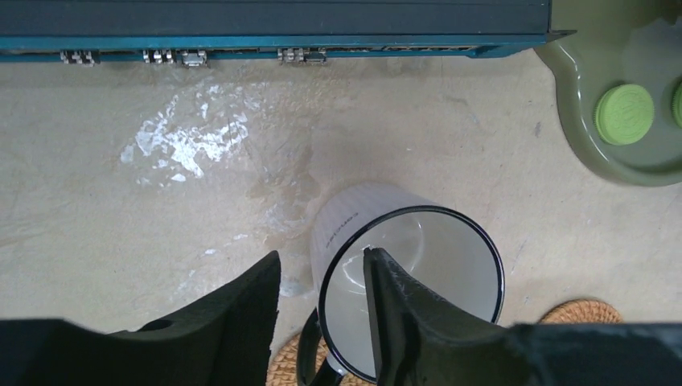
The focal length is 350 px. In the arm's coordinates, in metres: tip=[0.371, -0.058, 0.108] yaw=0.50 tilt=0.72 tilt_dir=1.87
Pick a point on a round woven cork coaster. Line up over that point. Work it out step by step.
Round woven cork coaster: pixel (578, 311)
Spot straight below the gripper: (311, 215)
Error right in the picture: about 0.219 m
Error up in the picture: about -0.087 m
Picture right, in the arm's axes = (cos(yaw), sin(yaw)) = (cos(0.50), sin(0.50)) = (0.878, 0.479)
Picture up, in the arm's axes = (-sin(yaw), cos(yaw)) = (-0.479, 0.878)
Move = error right * picture right + error up * picture up = 0.219 * (0.878, 0.479) + (-0.087) * (-0.479, 0.878) = (0.234, 0.029) m
Goal = tip + move = (0.371, -0.058) + (0.234, 0.029) = (0.605, -0.029) m
Distance to move = sqrt(0.234^2 + 0.029^2) = 0.236 m
Lined up already (within 0.02 m)? 0.236 >= 0.02, so no
